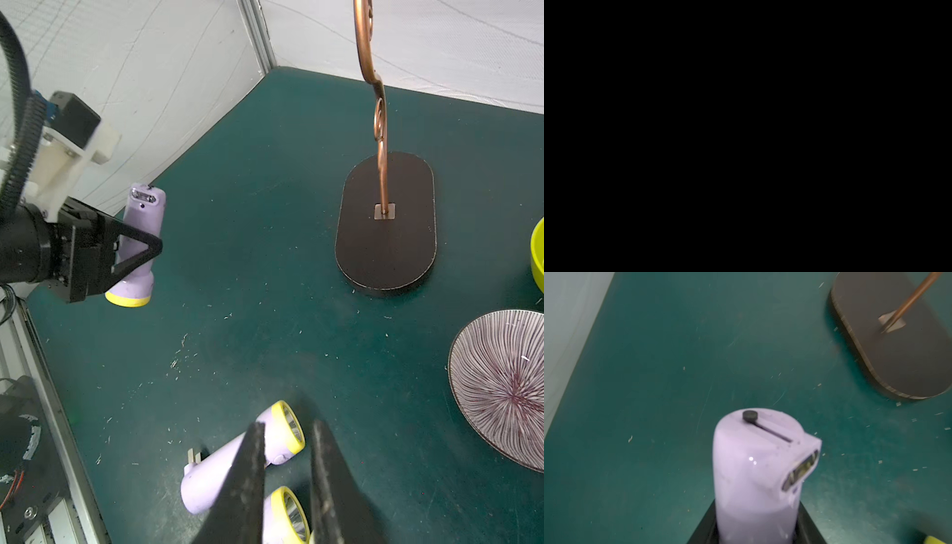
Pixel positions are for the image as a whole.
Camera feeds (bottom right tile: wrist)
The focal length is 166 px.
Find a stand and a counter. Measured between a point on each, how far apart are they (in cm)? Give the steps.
Stand: at (899, 348), depth ≈ 22.0 cm
Counter: at (636, 374), depth ≈ 25.7 cm
Gap in the image plane ≈ 37.7 cm
Depth gap = 25.7 - 22.0 = 3.7 cm
Distance = √(gap in the image plane² + depth gap²) = √(37.7² + 3.7²) = 37.9 cm
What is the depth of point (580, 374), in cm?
26.4
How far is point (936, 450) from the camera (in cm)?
20.8
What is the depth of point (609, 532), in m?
0.212
